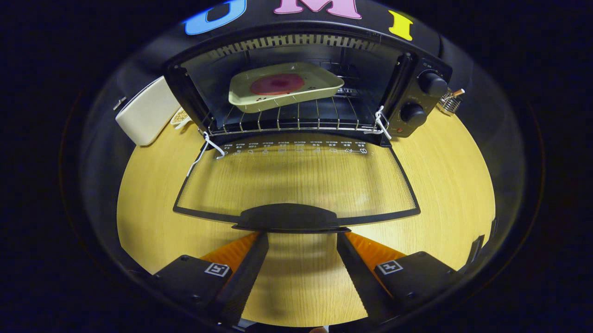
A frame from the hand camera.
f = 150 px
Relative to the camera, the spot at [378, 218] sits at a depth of 160 millimetres.
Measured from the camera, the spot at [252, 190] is 180 millimetres away.
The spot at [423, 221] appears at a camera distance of 155 millimetres.
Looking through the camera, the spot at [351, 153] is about 206 millimetres away.
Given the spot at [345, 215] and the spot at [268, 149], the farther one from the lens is the spot at [268, 149].
